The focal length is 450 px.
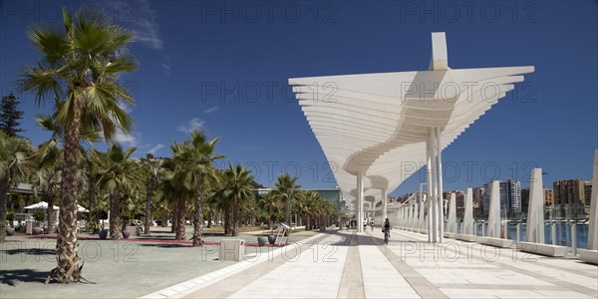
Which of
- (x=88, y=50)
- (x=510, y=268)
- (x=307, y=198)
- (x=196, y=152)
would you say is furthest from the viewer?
(x=307, y=198)

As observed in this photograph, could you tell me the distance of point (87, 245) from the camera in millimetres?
23297

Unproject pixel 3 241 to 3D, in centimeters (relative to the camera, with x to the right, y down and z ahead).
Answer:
(-1530, 477, 2317)

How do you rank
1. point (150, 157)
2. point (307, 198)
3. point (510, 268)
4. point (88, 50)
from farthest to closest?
point (307, 198) → point (150, 157) → point (510, 268) → point (88, 50)

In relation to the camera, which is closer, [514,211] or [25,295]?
[25,295]

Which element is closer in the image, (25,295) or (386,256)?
(25,295)

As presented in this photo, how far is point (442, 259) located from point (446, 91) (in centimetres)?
1049

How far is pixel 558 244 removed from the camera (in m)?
18.3

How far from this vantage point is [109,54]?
11289mm

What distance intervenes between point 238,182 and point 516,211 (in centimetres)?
2078

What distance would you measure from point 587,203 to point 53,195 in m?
32.6

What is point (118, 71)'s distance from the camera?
1148 cm

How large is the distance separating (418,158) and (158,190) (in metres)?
29.5

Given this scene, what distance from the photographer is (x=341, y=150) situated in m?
44.3

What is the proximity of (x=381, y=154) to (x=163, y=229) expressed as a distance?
99.5 feet

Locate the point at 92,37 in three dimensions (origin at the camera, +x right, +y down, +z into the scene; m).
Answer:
(-4.84, -2.62, 10.47)

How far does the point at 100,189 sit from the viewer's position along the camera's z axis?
94.1ft

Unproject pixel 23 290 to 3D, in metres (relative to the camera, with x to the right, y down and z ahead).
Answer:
(-5.60, 2.87, 9.10)

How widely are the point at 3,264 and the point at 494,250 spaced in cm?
1963

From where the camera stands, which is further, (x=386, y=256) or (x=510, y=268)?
(x=386, y=256)

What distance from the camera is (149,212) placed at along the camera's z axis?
1494 inches

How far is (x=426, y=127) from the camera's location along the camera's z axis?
29875 mm

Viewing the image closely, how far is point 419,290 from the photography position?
31.3 feet
